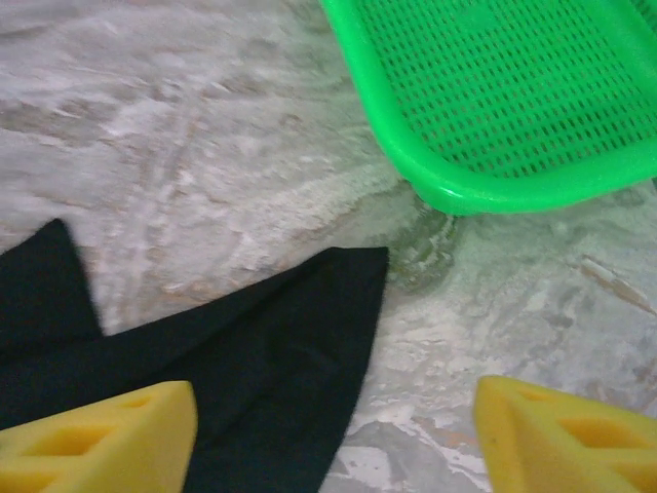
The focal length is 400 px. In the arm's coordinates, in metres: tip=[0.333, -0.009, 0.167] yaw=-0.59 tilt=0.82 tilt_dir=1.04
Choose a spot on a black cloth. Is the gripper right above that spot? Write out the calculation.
Black cloth: pixel (272, 354)
Going straight down, the gripper lands at: (351, 401)
Gap right in the picture ≈ -0.046 m
Gap up in the picture ≈ 0.027 m
Picture right, in the arm's axes = (cos(yaw), sin(yaw)) = (cos(-0.59), sin(-0.59)) = (0.831, -0.556)
Picture up, in the arm's axes = (-sin(yaw), cos(yaw)) = (0.556, 0.831)
Move = gap right · picture right + gap up · picture up = -0.046 · (0.831, -0.556) + 0.027 · (0.556, 0.831) = (-0.023, 0.048) m
Target = tip + move = (0.333, -0.009) + (-0.023, 0.048) = (0.310, 0.039) m
Length of the move = √((-0.023)² + 0.048²) = 0.053 m
Lined up (within 0.02 m)? 0.053 ≥ 0.02, so no
